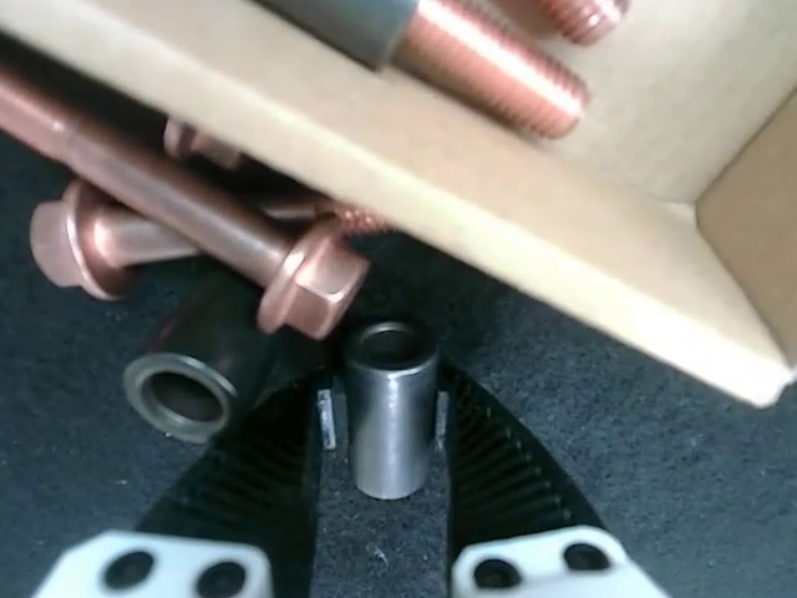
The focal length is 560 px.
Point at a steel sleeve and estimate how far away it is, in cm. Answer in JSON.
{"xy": [392, 436], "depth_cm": 12.1}
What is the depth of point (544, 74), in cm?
9.6
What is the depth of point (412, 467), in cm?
12.7
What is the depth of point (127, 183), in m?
0.101
